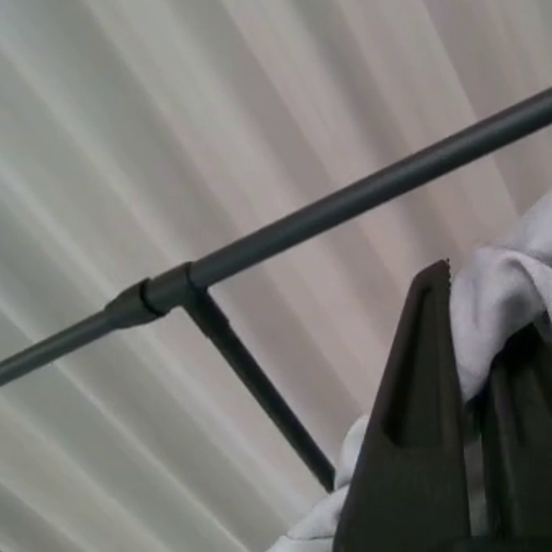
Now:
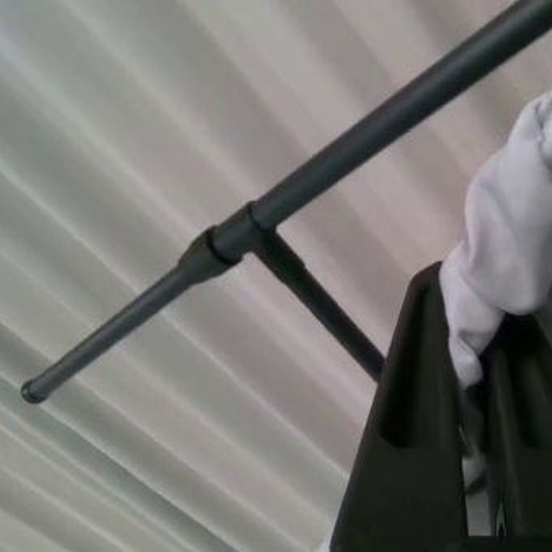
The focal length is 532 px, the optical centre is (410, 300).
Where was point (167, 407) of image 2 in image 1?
[41, 464]
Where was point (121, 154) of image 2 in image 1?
[43, 199]
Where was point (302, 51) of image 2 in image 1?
[249, 135]
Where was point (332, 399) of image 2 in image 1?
[229, 465]
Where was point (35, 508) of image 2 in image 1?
out of view
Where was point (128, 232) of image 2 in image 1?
[33, 277]
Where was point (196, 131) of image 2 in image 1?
[130, 189]
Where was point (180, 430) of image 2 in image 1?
[52, 490]
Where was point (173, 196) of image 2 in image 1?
[93, 247]
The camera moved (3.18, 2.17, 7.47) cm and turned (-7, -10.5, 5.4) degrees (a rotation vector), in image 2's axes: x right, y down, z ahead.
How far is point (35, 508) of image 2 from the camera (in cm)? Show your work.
Match in image 1: out of view, so can't triangulate
Estimated depth ≈ 182.7 cm
